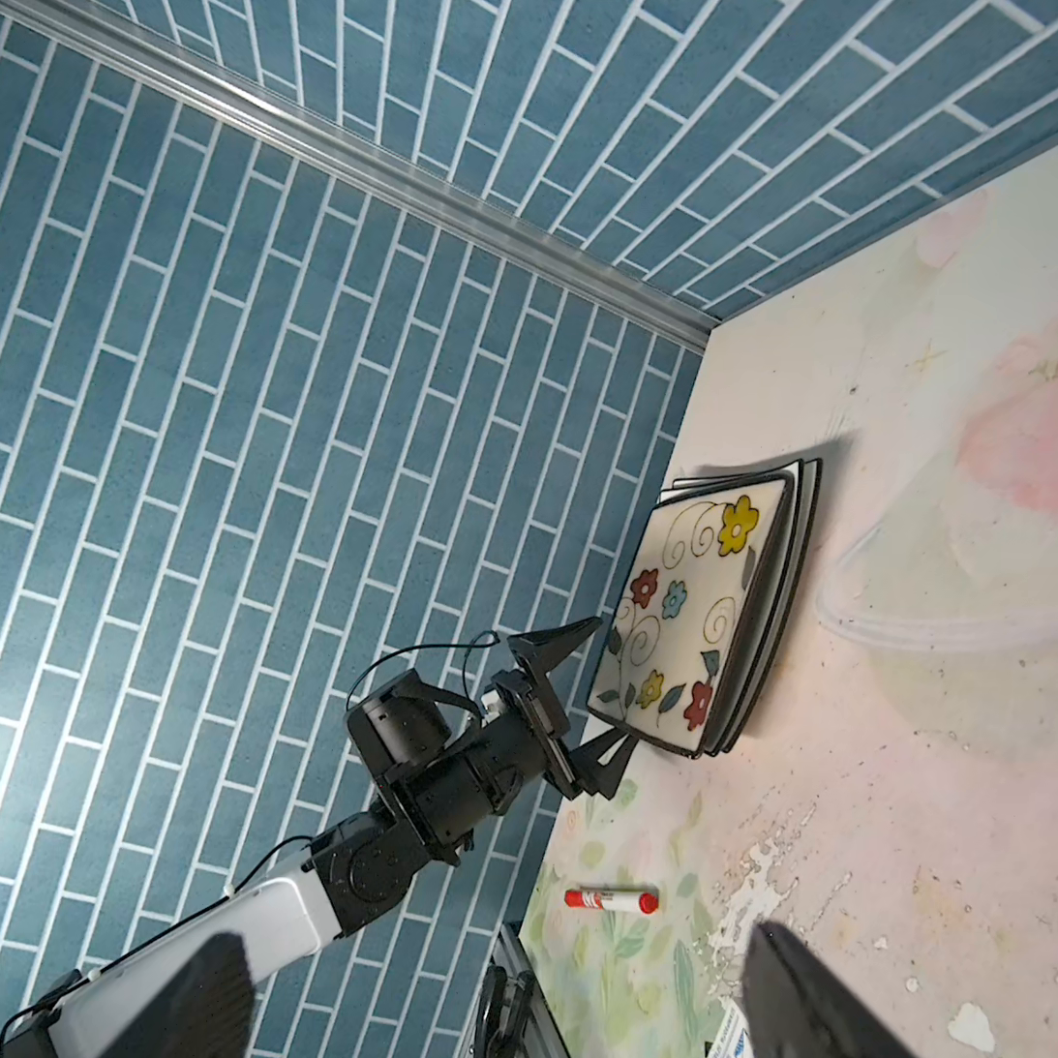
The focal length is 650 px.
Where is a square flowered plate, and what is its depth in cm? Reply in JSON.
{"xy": [693, 614], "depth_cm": 53.8}
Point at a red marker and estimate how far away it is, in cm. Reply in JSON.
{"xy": [602, 900], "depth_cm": 60.8}
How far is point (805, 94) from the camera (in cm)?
46.4
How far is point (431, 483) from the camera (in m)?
0.764
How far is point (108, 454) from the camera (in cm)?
68.8
